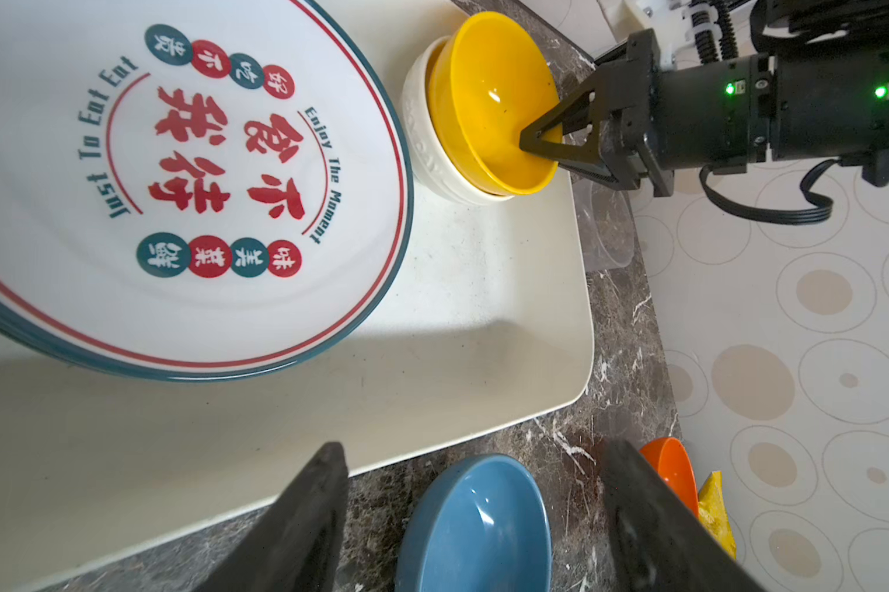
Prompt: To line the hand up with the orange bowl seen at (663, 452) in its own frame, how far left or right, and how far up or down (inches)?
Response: 8.2 inches right / 11.6 inches down

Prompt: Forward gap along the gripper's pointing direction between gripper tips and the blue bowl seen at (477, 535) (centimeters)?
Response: ~9.9 centimeters

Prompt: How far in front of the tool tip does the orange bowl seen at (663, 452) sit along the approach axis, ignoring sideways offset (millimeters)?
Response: ~222 millimeters

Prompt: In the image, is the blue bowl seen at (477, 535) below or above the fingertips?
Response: below

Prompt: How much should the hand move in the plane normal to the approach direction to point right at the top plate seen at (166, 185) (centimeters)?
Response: 13.5 centimeters left / 3.1 centimeters up

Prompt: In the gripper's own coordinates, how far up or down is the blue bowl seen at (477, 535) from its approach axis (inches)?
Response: 8.2 inches down

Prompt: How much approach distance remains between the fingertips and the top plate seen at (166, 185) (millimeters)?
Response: ~106 millimeters

